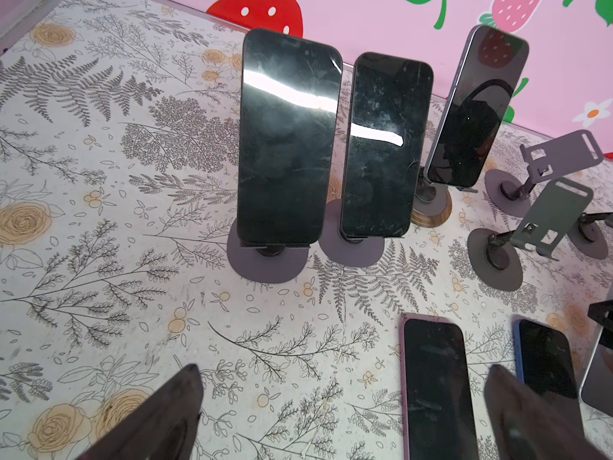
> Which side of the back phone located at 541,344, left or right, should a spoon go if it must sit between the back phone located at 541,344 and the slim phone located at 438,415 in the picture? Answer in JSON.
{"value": "left"}
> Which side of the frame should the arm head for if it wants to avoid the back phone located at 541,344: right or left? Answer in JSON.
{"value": "left"}
